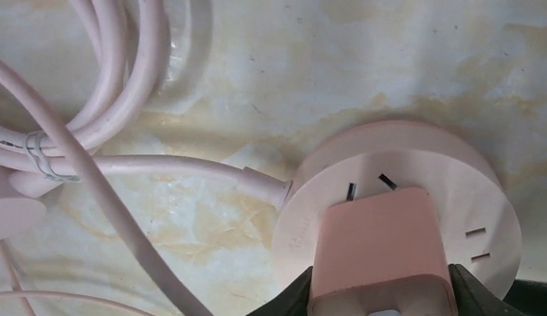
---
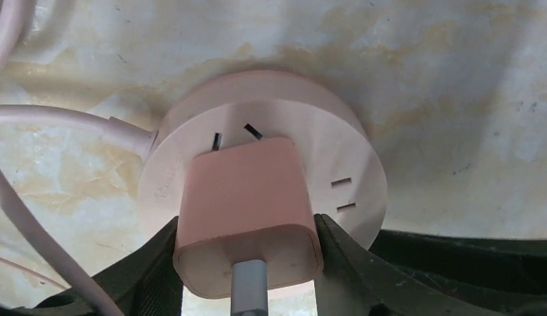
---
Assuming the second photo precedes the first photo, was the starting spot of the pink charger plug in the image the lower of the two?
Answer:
no
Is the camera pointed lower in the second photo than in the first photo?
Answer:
yes
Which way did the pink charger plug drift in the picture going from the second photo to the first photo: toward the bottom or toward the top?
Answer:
toward the bottom
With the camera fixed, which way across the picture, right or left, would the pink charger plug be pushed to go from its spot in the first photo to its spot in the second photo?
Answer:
left
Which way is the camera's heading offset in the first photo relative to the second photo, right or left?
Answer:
left
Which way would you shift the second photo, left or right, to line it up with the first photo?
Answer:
right
